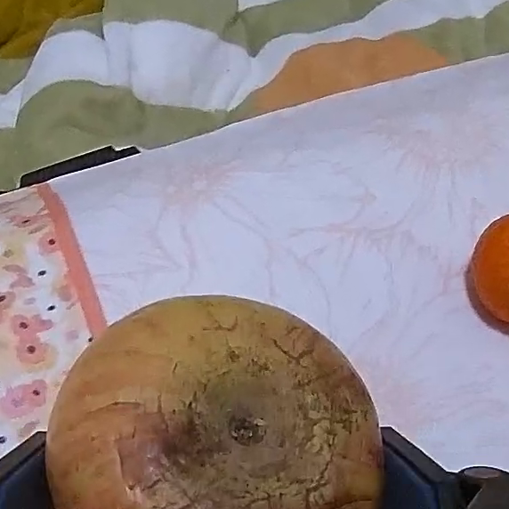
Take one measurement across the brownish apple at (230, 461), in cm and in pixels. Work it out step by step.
Actual span: about 6.4 cm
Opposite edges: (46, 461), (381, 461)
Apparent span = 381 - 46 = 335 px
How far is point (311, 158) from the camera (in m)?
0.23
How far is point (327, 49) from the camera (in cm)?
50.7
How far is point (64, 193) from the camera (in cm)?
23.7
